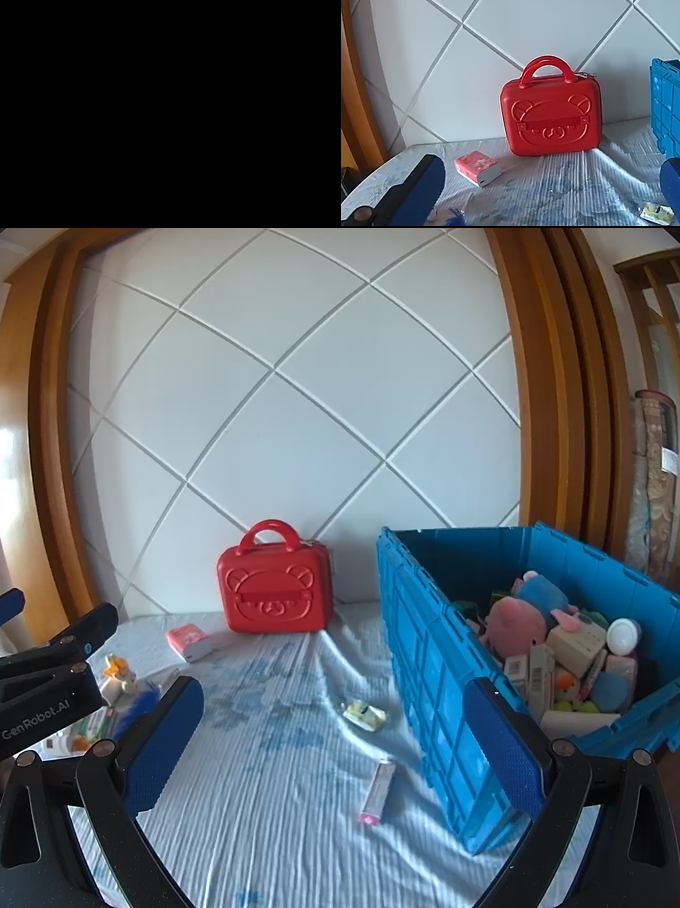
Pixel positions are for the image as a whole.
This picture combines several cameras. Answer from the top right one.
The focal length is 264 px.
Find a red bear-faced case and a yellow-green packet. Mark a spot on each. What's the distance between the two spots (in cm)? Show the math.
Red bear-faced case: pixel (551, 112), depth ≈ 75.0 cm
Yellow-green packet: pixel (656, 213), depth ≈ 49.6 cm
Offset in the image plane ≈ 30.9 cm
Depth offset = 75.0 − 49.6 = 25.4 cm
Straight-line distance = √(offset in the image plane² + depth offset²) = √(30.9² + 25.4²) = 40.0 cm
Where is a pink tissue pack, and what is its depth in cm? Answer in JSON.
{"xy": [478, 168], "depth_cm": 69.0}
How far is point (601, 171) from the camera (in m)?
0.699
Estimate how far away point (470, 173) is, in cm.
68.6
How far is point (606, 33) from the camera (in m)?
0.893
